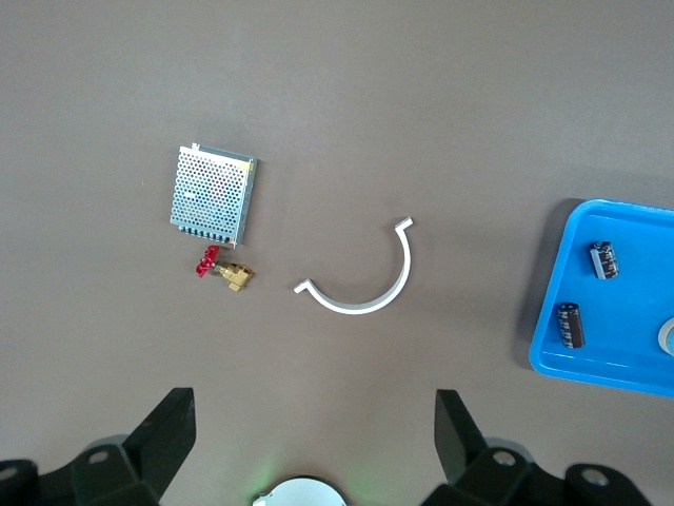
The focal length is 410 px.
Tell me the distance from the viewpoint to point [336, 215]. I need it in centimetres. Digits only.
=> 59.7
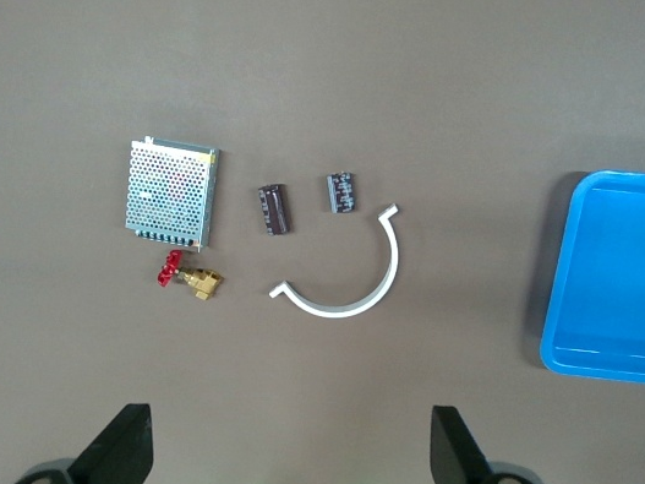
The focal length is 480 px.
Tell me the distance from the viewpoint to point [44, 436]. I need it in centimetres. Digits only.
=> 70.7
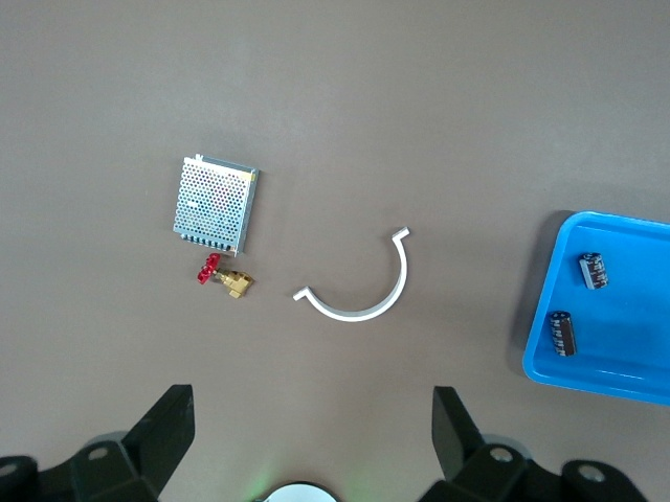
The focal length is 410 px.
Tell me the distance from the viewpoint to point [286, 392]. I need it in centimetres. Digits only.
=> 67.1
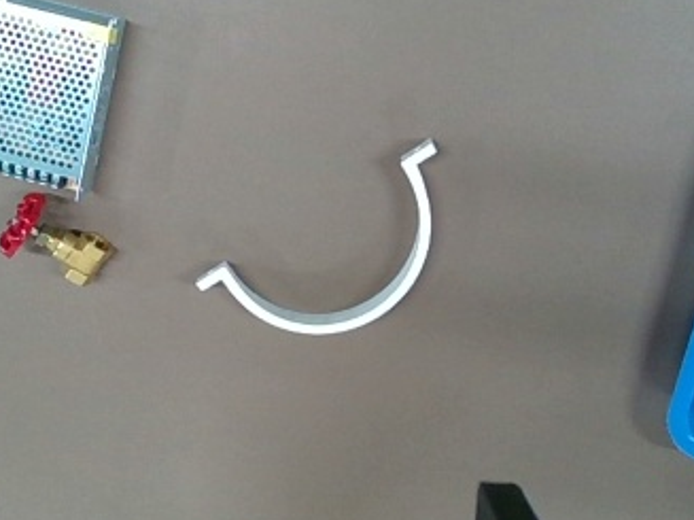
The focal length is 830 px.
Tell me the distance from the viewpoint to point [535, 332]. I need it in centimetres. Digits only.
=> 63.5
